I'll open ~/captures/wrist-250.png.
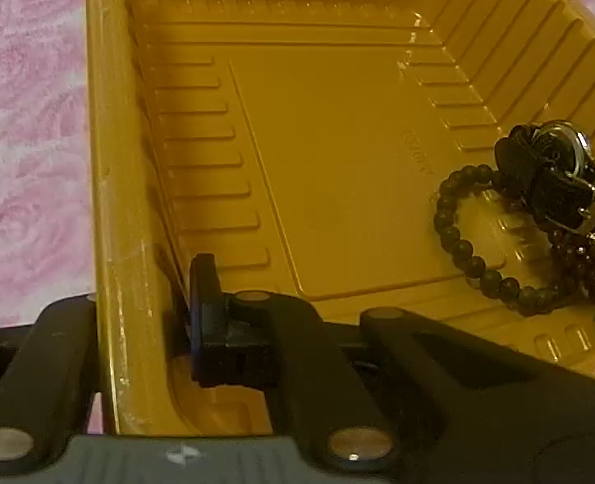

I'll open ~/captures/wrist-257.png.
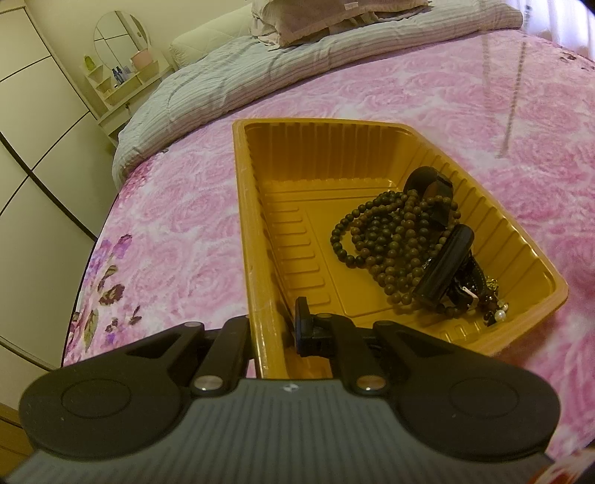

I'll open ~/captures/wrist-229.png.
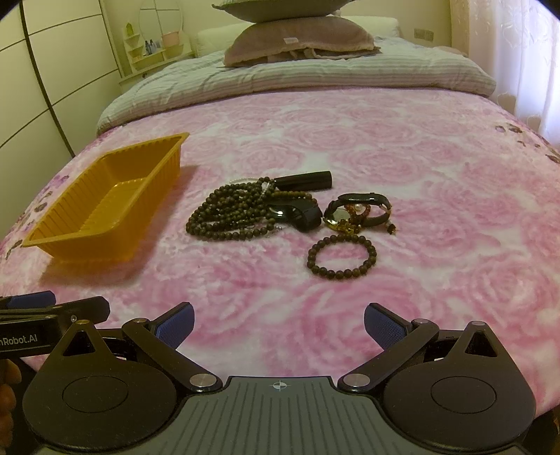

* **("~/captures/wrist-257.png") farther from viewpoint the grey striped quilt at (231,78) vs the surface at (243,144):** grey striped quilt at (231,78)
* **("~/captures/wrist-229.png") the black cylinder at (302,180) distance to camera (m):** 0.34
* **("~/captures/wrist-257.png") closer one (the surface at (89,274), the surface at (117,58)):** surface at (89,274)
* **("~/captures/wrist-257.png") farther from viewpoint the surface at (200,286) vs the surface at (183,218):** surface at (183,218)
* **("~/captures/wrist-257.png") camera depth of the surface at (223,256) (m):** 0.33
